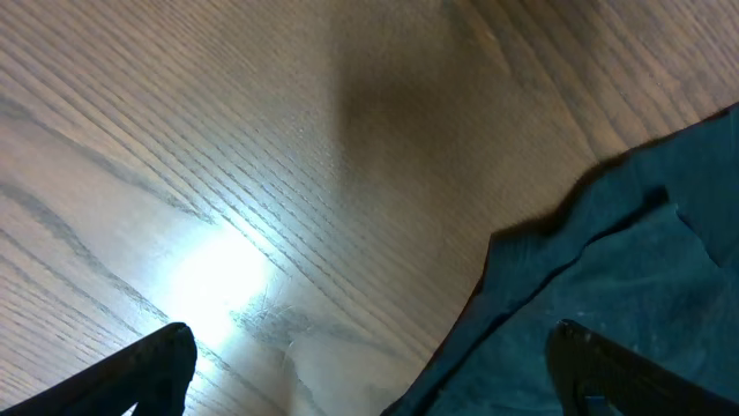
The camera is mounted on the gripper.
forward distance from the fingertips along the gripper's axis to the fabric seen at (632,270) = 14.1 centimetres
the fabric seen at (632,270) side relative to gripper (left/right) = Right
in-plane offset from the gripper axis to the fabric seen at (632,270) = Right 18.0 centimetres, down 7.9 centimetres
